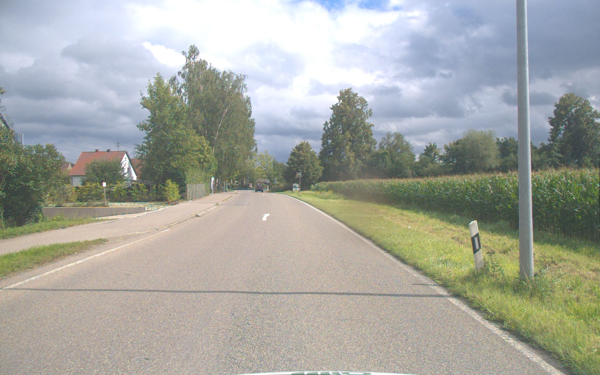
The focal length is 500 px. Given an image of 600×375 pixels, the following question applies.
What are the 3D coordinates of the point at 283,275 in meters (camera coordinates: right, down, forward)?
(-0.37, 1.49, 8.70)

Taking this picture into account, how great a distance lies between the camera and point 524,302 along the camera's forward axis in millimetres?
6361

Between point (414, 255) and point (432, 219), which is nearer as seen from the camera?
point (414, 255)

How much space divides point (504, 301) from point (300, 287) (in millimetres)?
2890

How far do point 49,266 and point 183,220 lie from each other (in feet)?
37.4

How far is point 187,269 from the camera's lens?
30.1 feet

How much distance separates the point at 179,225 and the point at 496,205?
498 inches

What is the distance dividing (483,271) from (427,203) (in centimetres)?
2350

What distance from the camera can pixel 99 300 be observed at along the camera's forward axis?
6.66 m

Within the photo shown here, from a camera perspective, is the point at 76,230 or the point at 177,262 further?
the point at 76,230

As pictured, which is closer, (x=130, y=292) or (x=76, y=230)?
(x=130, y=292)

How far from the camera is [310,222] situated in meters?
21.4

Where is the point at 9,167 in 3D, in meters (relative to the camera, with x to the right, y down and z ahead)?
(-11.71, -0.63, 19.99)

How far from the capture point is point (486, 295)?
671 cm

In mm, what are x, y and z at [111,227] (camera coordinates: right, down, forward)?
(-7053, 1496, 18348)

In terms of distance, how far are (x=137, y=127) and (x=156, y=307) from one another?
1437 inches

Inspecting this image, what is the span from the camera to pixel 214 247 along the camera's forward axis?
12472 millimetres

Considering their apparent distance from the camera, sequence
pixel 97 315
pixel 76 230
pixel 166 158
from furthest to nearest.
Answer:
pixel 166 158 > pixel 76 230 > pixel 97 315

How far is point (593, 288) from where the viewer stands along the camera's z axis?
7540 mm

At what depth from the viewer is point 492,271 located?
7.75 metres

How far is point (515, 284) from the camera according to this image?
23.0ft

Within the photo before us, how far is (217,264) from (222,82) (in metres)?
56.9

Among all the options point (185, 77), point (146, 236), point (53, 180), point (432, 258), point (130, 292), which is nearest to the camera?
point (130, 292)
